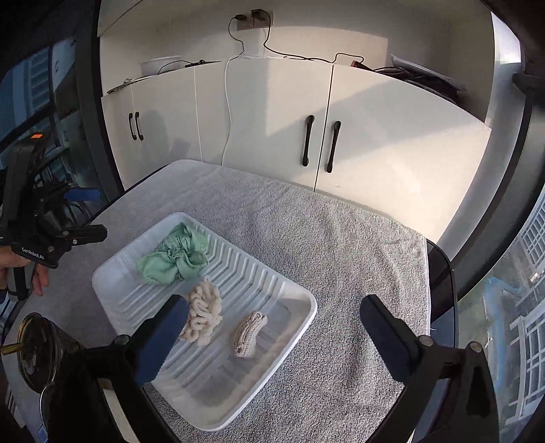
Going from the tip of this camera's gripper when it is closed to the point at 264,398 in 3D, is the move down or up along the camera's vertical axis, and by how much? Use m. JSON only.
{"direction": "down", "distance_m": 0.134}

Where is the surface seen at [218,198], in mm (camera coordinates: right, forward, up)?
(-112, 415, 79)

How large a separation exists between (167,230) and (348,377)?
34.2cm

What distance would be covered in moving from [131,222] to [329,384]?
0.43 m

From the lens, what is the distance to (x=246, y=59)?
36.4cm

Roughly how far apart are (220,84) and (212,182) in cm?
27.7

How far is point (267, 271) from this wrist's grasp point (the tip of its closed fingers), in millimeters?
129

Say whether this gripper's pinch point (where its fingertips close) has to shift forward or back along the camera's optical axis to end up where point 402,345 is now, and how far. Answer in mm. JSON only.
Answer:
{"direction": "back", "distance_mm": 67}

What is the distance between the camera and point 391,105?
1.030ft

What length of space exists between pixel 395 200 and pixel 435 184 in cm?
11.6

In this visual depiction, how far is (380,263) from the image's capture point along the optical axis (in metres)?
0.31

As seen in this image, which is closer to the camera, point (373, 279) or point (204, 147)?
point (373, 279)

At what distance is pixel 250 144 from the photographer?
0.53 m

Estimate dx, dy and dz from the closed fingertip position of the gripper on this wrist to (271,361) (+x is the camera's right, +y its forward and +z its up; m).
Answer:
(-0.003, 0.069, -0.099)

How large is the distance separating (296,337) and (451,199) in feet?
1.56

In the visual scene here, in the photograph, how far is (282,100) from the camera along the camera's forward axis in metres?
0.41

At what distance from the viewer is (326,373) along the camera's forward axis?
0.629 feet

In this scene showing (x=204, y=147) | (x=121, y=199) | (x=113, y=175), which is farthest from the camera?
(x=113, y=175)

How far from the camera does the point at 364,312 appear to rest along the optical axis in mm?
97

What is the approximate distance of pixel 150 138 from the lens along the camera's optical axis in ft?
2.20

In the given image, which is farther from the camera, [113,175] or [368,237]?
[113,175]

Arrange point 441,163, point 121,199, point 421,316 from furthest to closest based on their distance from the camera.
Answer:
point 121,199
point 441,163
point 421,316

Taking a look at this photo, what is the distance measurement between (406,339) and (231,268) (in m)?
0.25

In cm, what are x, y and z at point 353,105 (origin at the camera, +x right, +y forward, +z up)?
(16.9, 35.4, 27.6)

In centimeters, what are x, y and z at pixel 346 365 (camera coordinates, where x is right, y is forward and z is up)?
(8.5, 19.8, -15.0)

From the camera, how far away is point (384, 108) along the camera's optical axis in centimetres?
32.6
